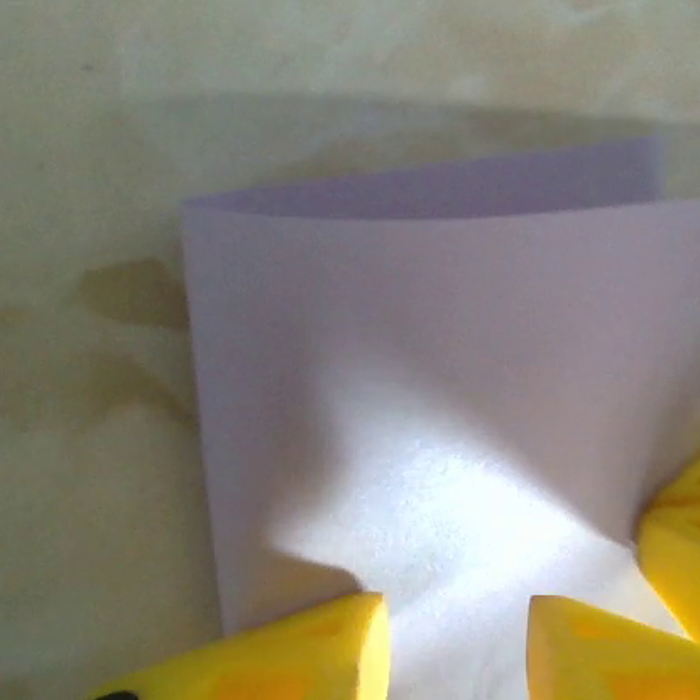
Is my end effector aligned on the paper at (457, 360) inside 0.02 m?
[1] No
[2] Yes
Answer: 1
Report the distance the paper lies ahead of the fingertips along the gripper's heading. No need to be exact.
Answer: 0.02 m.
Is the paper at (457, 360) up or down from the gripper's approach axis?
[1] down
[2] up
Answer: 2
